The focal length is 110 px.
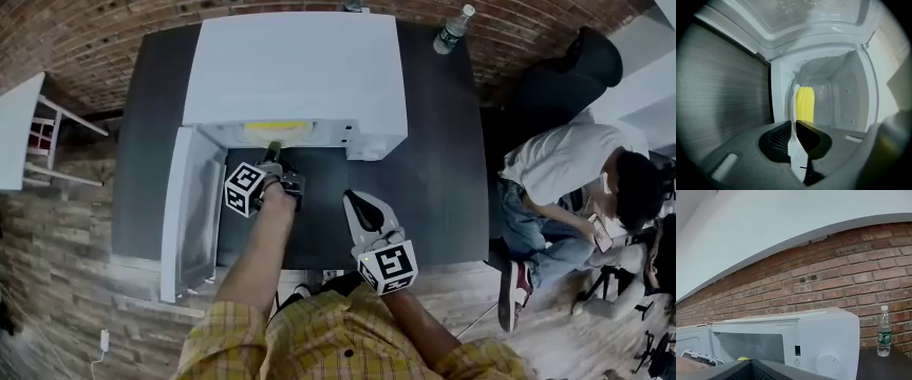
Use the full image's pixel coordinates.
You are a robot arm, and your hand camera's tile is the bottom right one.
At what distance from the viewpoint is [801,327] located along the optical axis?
18.1cm

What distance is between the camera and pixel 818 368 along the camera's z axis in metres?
0.143

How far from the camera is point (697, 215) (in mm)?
1179

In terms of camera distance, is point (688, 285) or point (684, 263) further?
point (684, 263)

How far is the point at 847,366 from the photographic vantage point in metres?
0.135

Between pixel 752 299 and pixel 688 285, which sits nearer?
pixel 752 299

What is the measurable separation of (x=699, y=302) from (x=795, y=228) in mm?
1427

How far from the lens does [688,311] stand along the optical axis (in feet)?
3.768

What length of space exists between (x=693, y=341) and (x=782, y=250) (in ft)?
2.392

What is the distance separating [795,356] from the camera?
19.6 centimetres

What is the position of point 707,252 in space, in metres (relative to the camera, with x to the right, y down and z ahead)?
(-0.879, -0.407, 0.903)

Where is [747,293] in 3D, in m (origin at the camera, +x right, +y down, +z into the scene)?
(-0.369, 0.062, 0.817)

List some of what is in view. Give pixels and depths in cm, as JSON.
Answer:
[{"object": "microwave", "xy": [810, 341], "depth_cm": 17.0}]

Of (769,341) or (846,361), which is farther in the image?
(769,341)

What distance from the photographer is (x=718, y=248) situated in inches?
33.02

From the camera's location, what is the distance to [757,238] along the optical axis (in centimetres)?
70.8

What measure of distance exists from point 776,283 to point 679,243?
2418 millimetres

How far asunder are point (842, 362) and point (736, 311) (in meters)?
0.915
